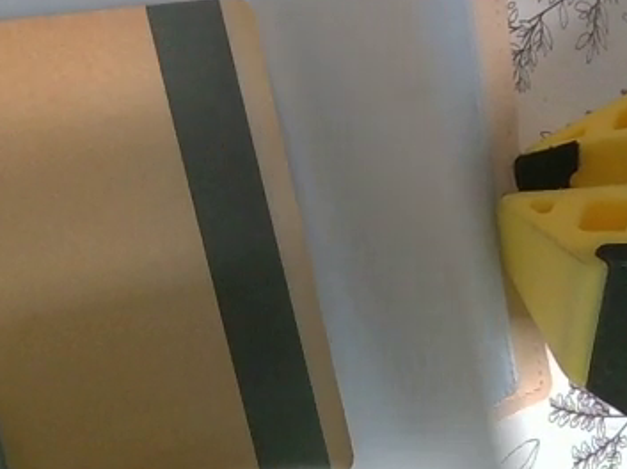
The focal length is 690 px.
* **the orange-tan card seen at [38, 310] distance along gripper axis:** 0.015 meters.
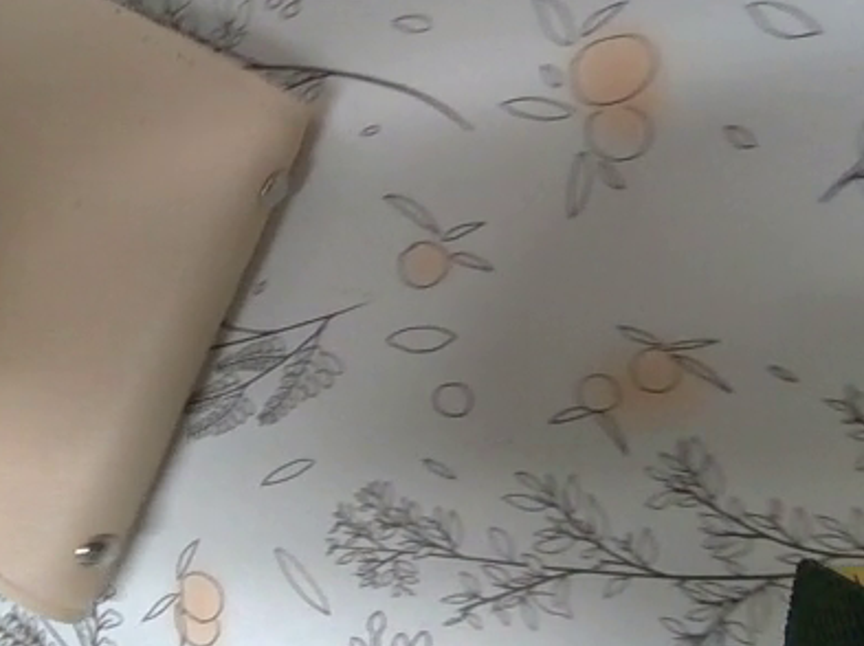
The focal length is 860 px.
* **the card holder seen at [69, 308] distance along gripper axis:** 0.071 meters.
